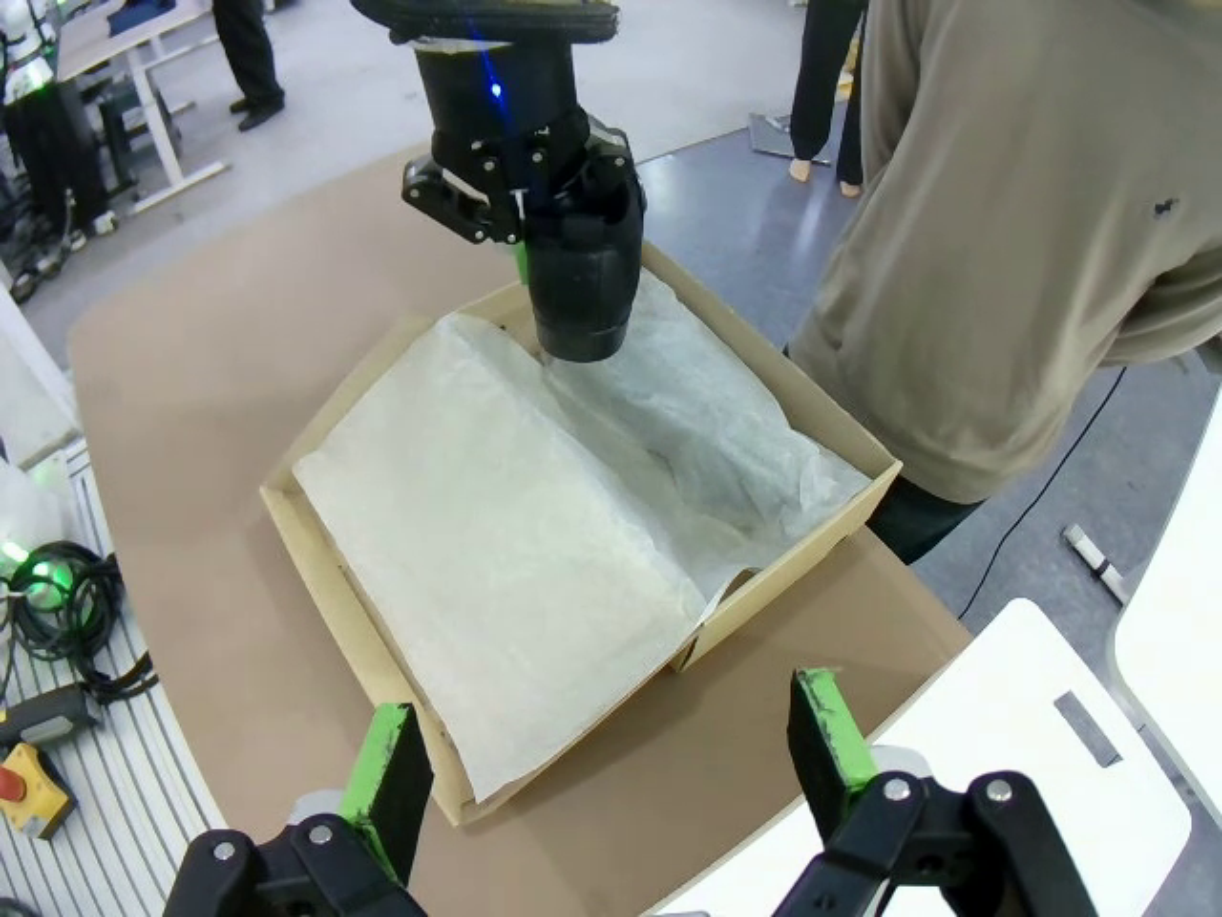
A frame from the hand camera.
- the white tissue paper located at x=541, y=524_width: 361 millimeters
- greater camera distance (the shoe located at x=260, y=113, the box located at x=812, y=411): the shoe
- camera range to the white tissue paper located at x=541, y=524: 475 millimeters
